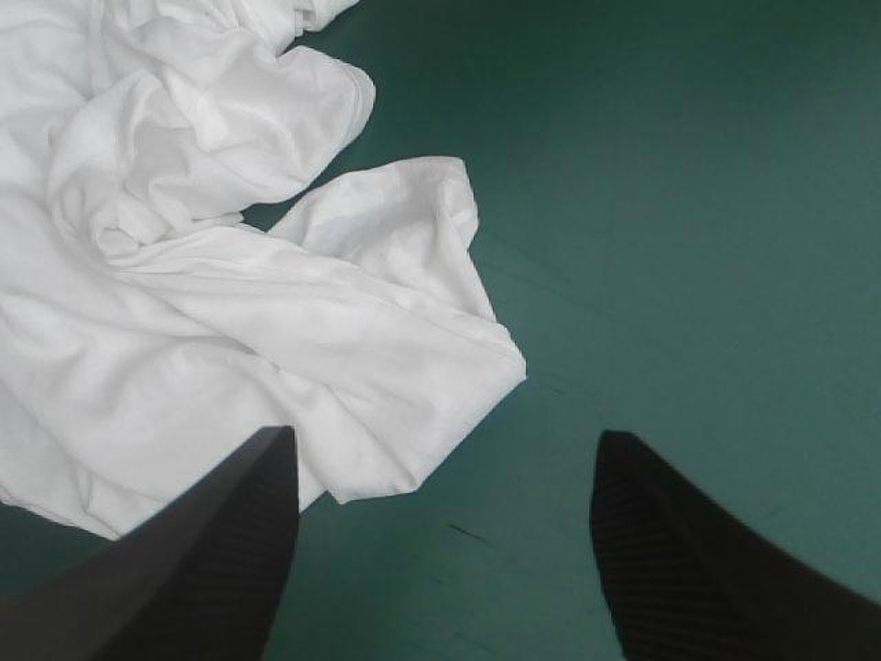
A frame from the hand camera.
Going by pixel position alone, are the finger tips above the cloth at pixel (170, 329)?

no

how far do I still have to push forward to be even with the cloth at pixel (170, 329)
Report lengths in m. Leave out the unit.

0.174

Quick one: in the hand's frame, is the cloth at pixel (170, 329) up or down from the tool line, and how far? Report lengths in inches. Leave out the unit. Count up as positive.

-1.8

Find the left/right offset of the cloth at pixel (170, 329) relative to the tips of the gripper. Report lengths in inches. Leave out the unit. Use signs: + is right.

-4.8

